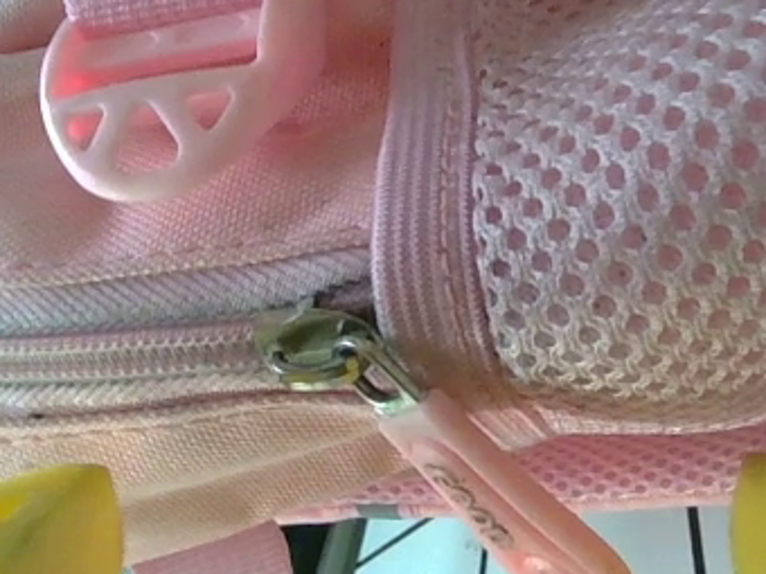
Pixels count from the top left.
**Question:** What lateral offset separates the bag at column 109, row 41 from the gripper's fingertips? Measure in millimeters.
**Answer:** 38 to the left

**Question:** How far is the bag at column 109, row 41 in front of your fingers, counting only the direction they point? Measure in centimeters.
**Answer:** 3.7

